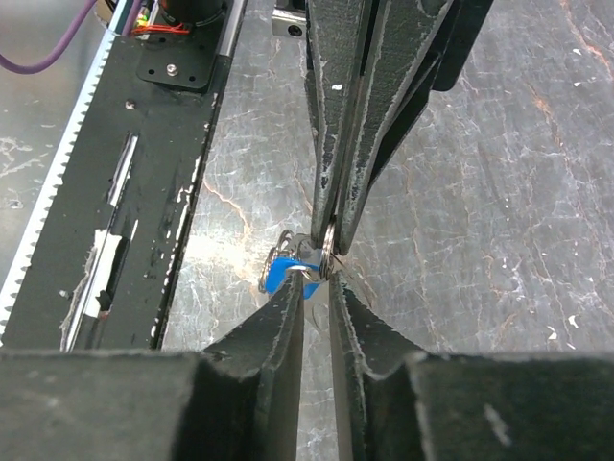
Q1. please estimate depth for the spot at pixel (139,90)
A1. 40.7 cm

Q2. Looking at this photo, what's the depth of the spot at pixel (244,261)?
A2. 36.1 cm

Q3. The spot at pixel (139,90) and the spot at pixel (56,82): distance?
A3. 8.0 cm

Q4. So how far away from us is the spot at pixel (564,199) in this picture?
A4. 40.0 cm

Q5. How far away does the spot at pixel (56,82) sit from the point where this was shot?
A5. 40.6 cm

Q6. the camera and the spot at pixel (244,96) more than 27 cm apart? True or false?
A6. true

